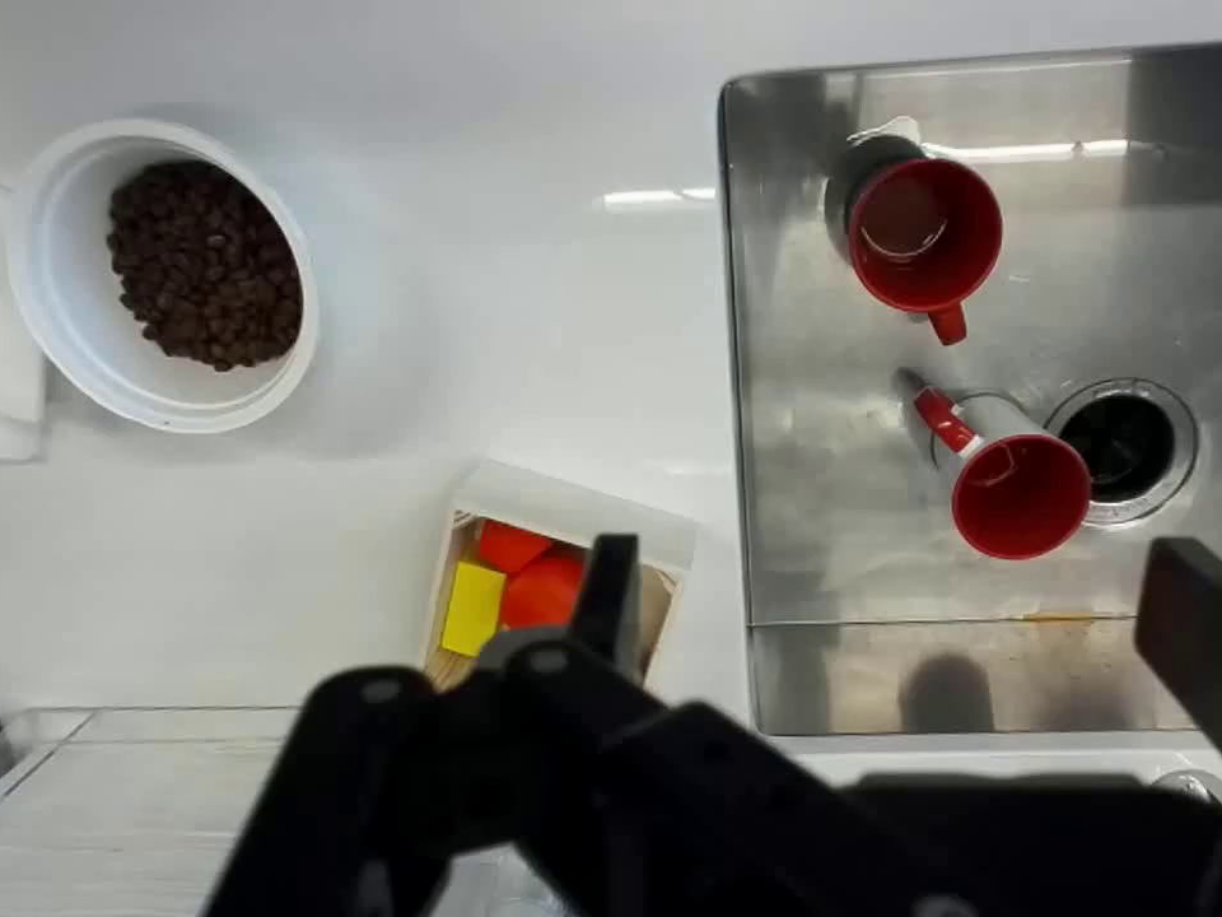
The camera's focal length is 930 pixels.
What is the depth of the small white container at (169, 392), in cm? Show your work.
True span: about 15.4 cm
Edge pixels: (164, 121), (164, 429)
Apparent span = 429 - 121 = 308 px
Depth = focal length * true span / apparent span = 930 * 15.4 / 308 = 46.5 cm
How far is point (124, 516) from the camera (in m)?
0.572
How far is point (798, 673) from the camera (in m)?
0.592
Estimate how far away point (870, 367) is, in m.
0.520
